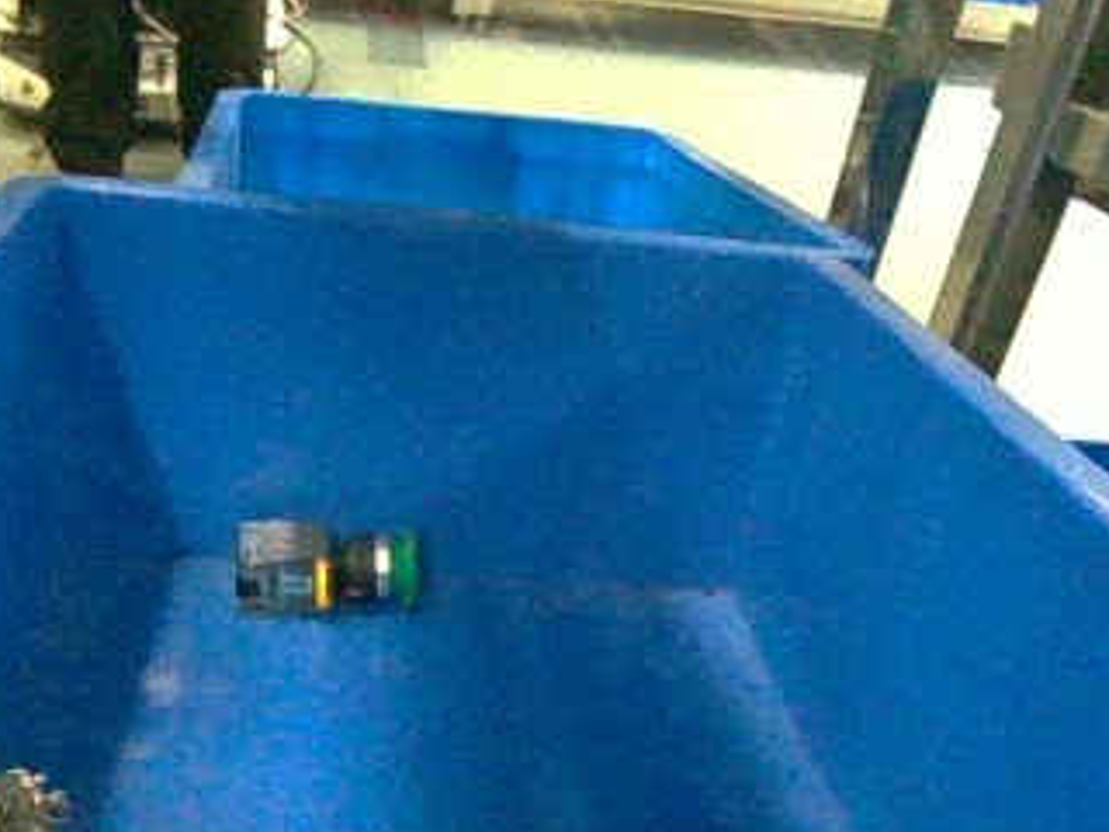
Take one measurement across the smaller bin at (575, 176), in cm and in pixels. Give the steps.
True size ≈ 34.4 cm
Endpoints: (205, 131), (786, 202)
Size in the image = sqrt((786 - 205)^2 + (202 - 131)^2) = 585 px
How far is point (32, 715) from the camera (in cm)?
51.7
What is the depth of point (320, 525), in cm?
63.4
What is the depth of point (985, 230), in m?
1.008
